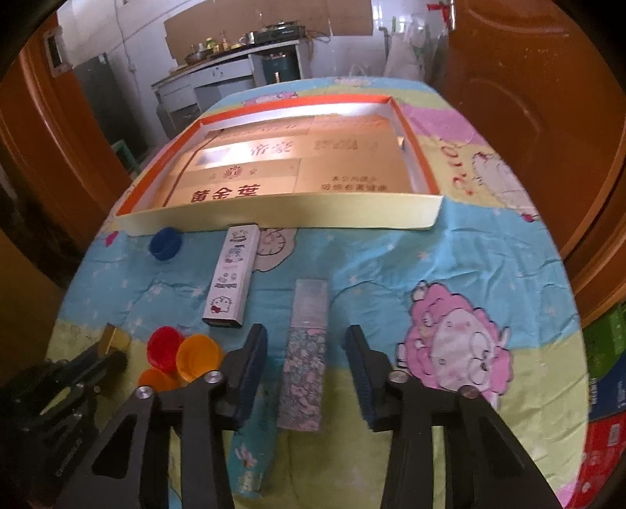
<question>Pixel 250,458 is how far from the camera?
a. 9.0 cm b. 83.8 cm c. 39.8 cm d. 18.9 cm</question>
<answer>a</answer>
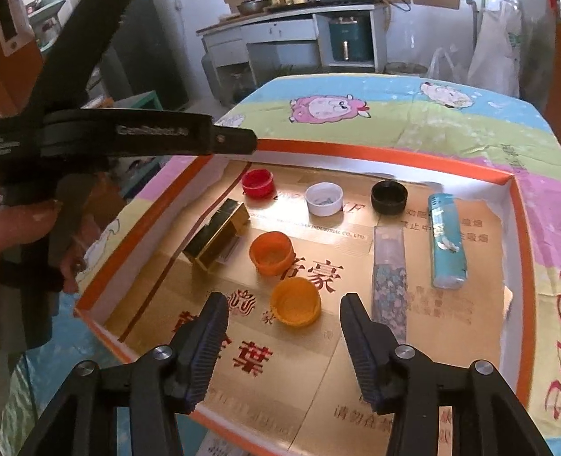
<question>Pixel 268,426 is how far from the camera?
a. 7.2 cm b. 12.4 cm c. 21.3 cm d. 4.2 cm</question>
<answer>b</answer>
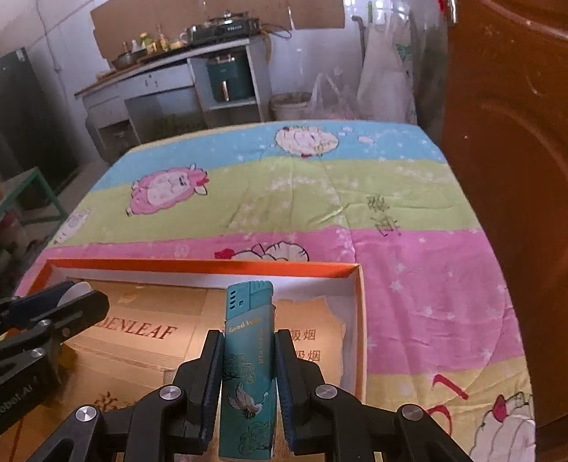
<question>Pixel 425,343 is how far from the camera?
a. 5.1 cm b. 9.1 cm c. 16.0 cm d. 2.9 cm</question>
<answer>c</answer>
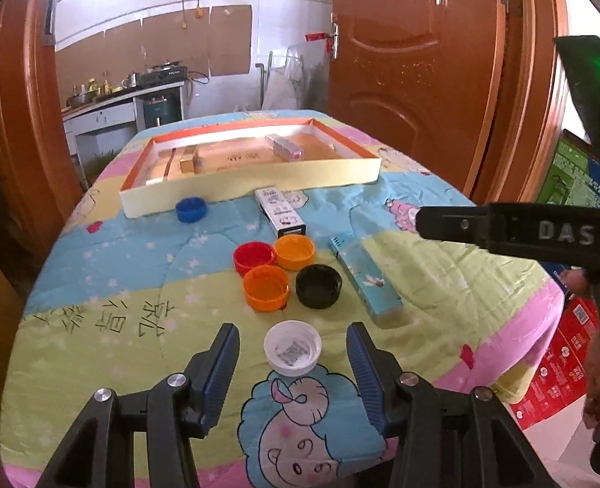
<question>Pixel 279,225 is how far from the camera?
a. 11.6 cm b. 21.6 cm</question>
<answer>b</answer>
